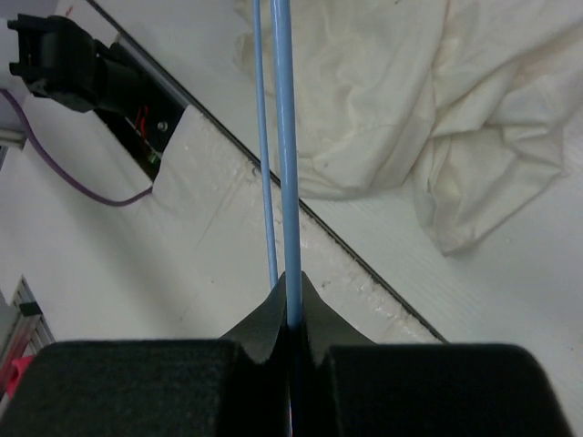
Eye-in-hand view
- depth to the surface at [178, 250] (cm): 47.5
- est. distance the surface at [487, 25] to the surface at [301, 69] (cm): 15.9
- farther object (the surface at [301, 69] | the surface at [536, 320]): surface at [301, 69]
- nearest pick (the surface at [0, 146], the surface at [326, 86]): surface at [326, 86]
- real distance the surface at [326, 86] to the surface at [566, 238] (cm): 22.5
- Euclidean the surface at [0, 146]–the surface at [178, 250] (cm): 58.1
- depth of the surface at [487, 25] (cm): 24.3
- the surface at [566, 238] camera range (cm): 26.4
